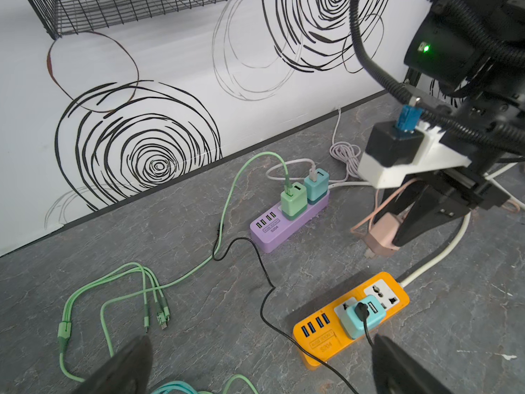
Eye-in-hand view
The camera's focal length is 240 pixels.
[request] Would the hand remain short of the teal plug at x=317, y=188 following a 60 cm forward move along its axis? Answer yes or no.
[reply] No.
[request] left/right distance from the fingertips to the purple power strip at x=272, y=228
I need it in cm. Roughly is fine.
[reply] Just about 2 cm right.
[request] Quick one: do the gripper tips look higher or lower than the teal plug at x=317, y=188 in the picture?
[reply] The gripper tips are lower in the picture.
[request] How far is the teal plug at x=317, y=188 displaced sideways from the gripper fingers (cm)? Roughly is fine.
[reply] Should be 10 cm right.
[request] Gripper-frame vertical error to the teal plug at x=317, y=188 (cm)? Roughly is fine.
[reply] You'd move 6 cm down.
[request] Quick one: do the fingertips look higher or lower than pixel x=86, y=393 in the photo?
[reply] In the photo, the fingertips appear higher than pixel x=86, y=393.
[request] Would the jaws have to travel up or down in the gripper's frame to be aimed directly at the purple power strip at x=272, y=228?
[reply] Shift down.
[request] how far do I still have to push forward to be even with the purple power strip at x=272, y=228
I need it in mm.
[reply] Around 280 mm forward.
